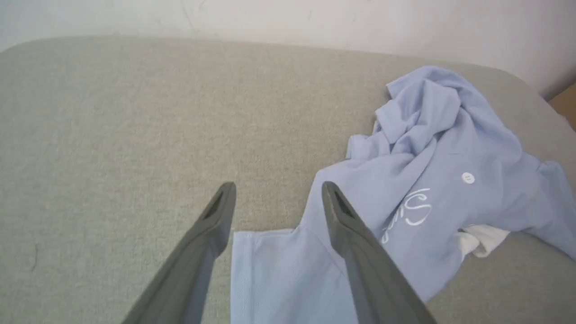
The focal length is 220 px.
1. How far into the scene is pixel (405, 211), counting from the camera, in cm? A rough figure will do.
20
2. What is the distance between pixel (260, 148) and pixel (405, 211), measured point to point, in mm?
155
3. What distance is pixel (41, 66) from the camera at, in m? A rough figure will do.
0.28
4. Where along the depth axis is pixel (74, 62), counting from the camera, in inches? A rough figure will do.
11
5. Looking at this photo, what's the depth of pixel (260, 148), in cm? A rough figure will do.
25
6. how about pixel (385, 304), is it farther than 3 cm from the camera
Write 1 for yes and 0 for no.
1
